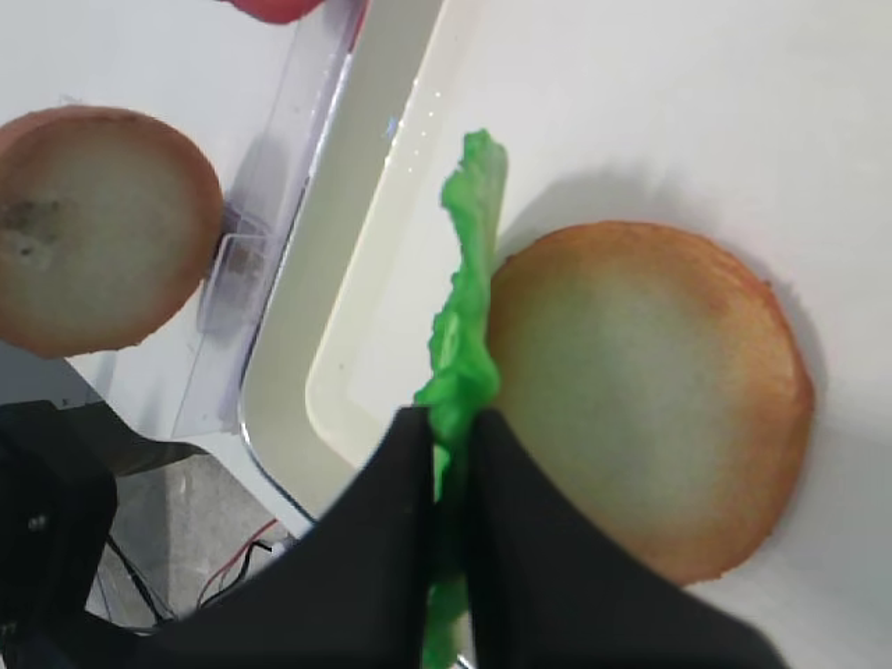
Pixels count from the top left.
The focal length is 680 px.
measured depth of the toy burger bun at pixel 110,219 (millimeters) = 239
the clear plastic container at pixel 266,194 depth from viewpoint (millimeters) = 273
